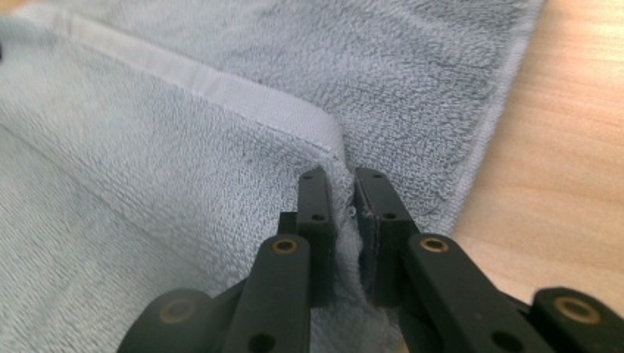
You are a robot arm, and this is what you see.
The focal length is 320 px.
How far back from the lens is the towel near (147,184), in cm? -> 13.0
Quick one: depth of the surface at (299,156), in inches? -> 4.4
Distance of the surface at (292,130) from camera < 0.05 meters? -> No
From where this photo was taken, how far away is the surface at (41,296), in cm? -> 12.0
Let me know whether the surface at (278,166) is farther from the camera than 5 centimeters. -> Yes
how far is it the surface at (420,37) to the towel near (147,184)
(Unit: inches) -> 5.0
